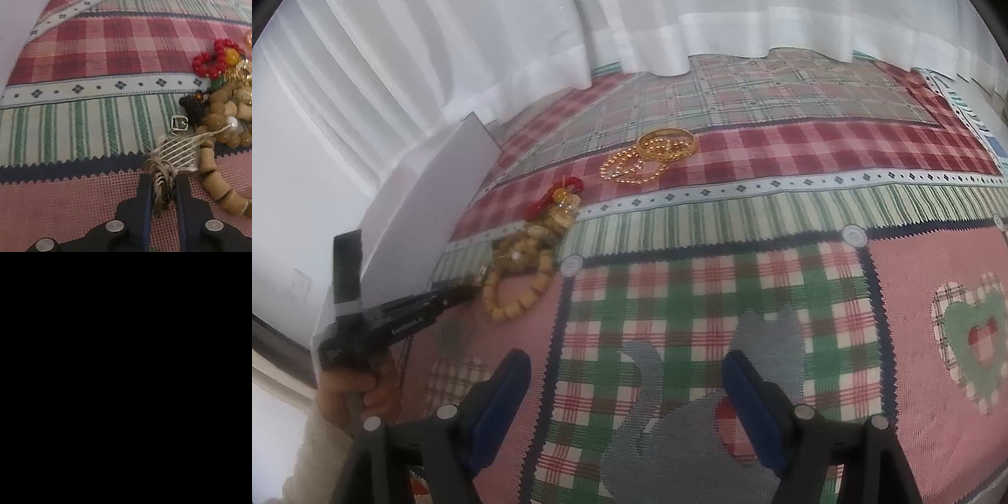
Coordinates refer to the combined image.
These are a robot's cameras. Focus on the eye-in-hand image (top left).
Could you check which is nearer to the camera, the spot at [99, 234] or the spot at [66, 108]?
The spot at [99, 234].
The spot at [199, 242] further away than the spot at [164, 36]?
No.
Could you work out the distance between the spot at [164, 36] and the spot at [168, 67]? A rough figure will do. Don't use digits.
Forty-four millimetres.
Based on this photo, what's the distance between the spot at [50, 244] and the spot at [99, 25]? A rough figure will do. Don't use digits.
Two hundred millimetres.
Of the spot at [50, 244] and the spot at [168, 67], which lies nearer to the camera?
The spot at [50, 244].
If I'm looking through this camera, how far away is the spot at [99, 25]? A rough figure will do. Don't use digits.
Two hundred thirteen millimetres.
